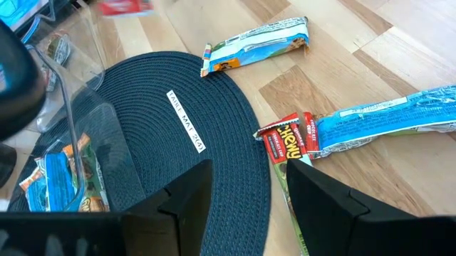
When a scanner sweeps this picture from top to bottom, does it reach the pale silver-green bar at (256, 43) earlier than the white label strip at (185, 121)?
a: no
b: yes
Answer: b
Suppose the picture is reflected across a vertical line. Would the pale silver-green bar at (256, 43) then sit to the right or left of the white label strip at (185, 121)?
a: left
b: right
Answer: a
If the wrist camera rolled 180 degrees about its lens axis, on which side of the pale silver-green bar at (256, 43) would the white label strip at (185, 121) appear, right or left?
a: right
b: left
Answer: a
